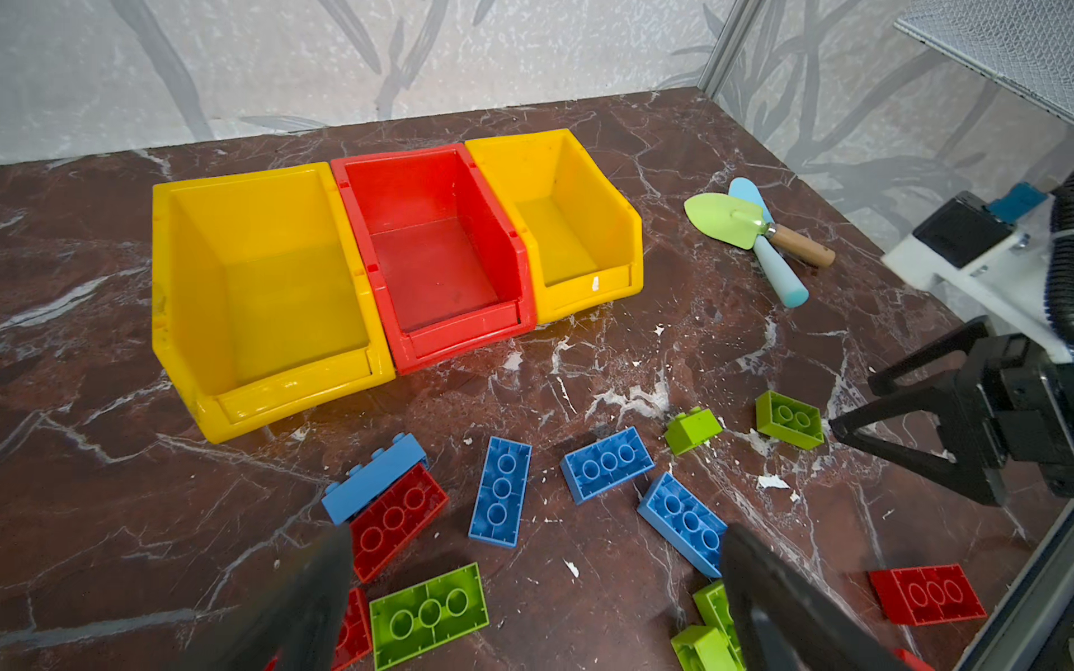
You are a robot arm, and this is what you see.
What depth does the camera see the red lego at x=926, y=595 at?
About 10.7in.
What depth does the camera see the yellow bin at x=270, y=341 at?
About 12.2in.
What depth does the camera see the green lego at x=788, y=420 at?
About 13.1in.
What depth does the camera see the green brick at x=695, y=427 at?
About 11.9in.
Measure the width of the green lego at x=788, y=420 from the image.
Roughly 1.6in.
